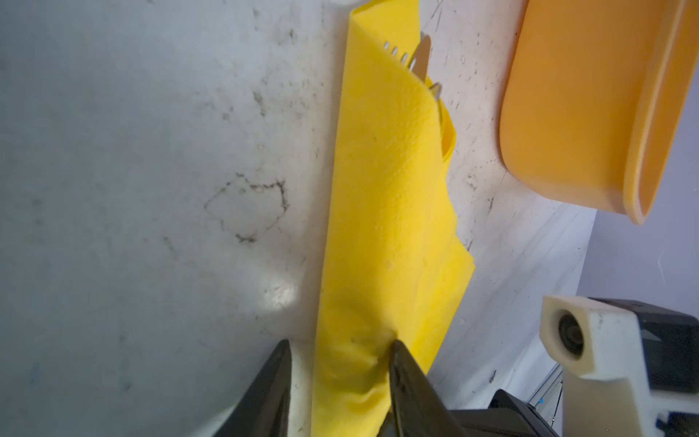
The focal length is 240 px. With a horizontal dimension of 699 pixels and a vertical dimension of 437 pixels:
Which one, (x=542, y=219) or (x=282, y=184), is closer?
(x=282, y=184)

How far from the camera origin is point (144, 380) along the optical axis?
2.80 inches

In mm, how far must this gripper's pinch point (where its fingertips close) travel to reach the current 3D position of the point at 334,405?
20

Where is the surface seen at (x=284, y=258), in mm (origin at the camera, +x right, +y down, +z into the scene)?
(-21, 15, 90)

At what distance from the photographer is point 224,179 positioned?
0.242 ft

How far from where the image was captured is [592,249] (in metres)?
0.455

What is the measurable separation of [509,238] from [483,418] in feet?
0.419

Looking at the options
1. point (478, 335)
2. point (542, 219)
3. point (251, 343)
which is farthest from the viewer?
point (542, 219)

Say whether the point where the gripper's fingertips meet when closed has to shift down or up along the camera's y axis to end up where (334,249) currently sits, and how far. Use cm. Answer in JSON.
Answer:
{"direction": "up", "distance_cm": 3.9}

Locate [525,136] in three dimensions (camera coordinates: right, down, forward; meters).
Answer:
(0.107, -0.043, 0.145)

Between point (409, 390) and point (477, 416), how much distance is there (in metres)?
0.103

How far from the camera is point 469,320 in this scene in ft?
0.627

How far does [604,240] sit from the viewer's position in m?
0.443

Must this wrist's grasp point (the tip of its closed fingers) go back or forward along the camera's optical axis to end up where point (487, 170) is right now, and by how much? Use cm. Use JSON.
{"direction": "forward", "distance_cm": 7.0}

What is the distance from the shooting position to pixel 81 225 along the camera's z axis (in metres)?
0.058

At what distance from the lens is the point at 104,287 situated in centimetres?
6.2

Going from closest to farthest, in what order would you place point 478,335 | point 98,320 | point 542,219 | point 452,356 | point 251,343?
point 98,320 < point 251,343 < point 452,356 < point 478,335 < point 542,219

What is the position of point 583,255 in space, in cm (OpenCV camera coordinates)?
(39.2, 6.2, 40.0)

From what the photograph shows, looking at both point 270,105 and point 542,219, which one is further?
point 542,219

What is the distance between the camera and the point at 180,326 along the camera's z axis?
0.243 feet

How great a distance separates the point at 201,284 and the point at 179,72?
0.055 m

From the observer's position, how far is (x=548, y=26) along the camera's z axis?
13.6 cm

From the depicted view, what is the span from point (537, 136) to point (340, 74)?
12.2cm

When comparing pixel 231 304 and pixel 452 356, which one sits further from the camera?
pixel 452 356

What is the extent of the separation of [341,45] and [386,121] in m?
0.032

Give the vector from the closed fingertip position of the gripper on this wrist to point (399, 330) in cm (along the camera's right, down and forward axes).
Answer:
(2.3, -0.9, 0.1)

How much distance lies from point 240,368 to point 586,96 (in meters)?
0.187
